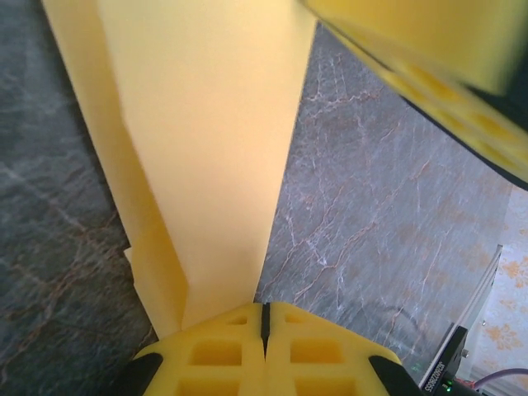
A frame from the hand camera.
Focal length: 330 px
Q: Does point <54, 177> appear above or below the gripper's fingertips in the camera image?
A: Above
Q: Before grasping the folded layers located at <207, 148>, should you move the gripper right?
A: No
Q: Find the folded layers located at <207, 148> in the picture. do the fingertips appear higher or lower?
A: Lower
